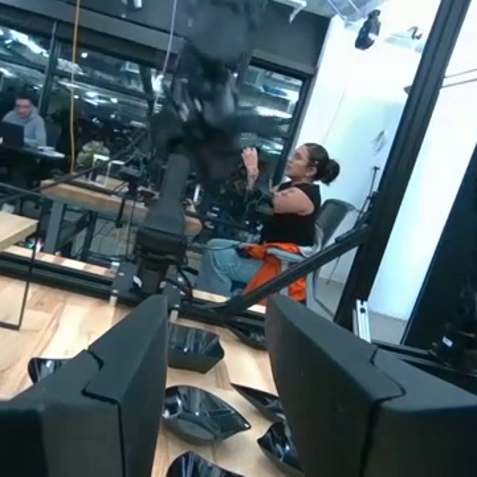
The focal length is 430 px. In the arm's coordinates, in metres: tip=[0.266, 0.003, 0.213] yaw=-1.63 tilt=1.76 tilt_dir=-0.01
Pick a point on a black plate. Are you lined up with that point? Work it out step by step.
Black plate: pixel (202, 419)
Where the gripper would land if lowered vertically: below the picture
Error right in the picture ~ 0.053 m
Error up in the picture ~ 0.301 m
Picture right, in the arm's axes = (cos(yaw), sin(yaw)) = (cos(-1.63), sin(-1.63)) = (-0.059, -0.998)
Picture up, in the arm's axes = (-sin(yaw), cos(yaw)) = (0.998, -0.059)
Move = error right * picture right + error up * picture up = 0.053 * (-0.059, -0.998) + 0.301 * (0.998, -0.059) = (0.297, -0.071) m
Goal = tip + move = (0.266, 0.003) + (0.297, -0.071) = (0.563, -0.068) m
Length of the move = sqrt(0.297**2 + (-0.071)**2) = 0.305 m
Lined up (within 0.02 m)? 0.305 >= 0.02, so no
